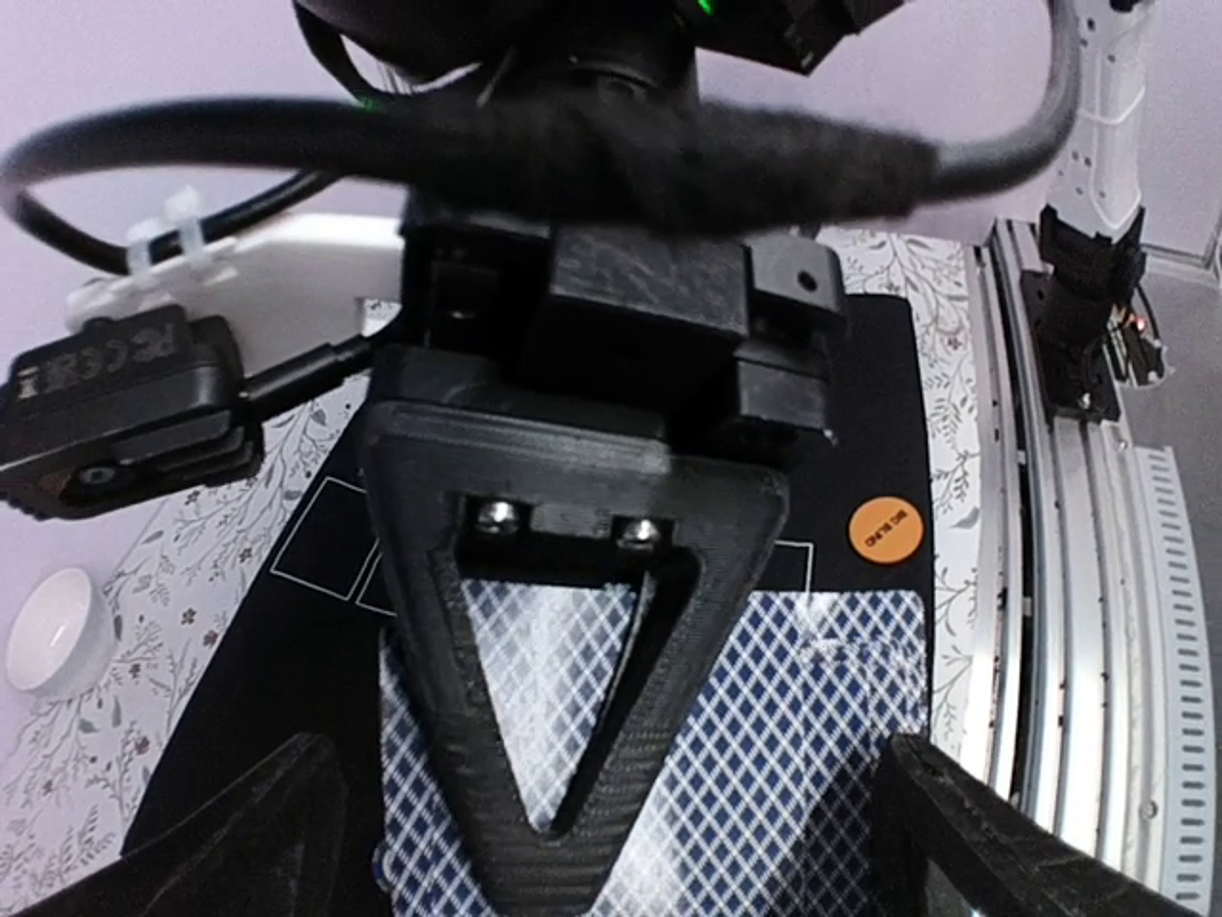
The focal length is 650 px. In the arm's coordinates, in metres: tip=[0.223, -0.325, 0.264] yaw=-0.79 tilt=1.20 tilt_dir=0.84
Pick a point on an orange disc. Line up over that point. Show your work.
Orange disc: at (888, 526)
Spot straight below the gripper: (607, 779)
Gap right in the image ≈ 0.144 m
Gap up in the image ≈ 0.205 m
Image right, in the arm's axes = (cos(yaw), sin(yaw)) = (cos(-0.79), sin(-0.79)) = (0.704, -0.710)
Image up, in the arm's axes = (-sin(yaw), cos(yaw)) = (0.710, 0.704)
Move = gap right × image right + gap up × image up = 0.144 × (0.704, -0.710) + 0.205 × (0.710, 0.704) = (0.247, 0.042) m
New position = tip + move = (0.223, -0.325) + (0.247, 0.042) = (0.470, -0.283) m
Length of the move = √(0.247² + 0.042²) = 0.251 m
Lined up before moving (within 0.02 m)? 0.251 ≥ 0.02, so no
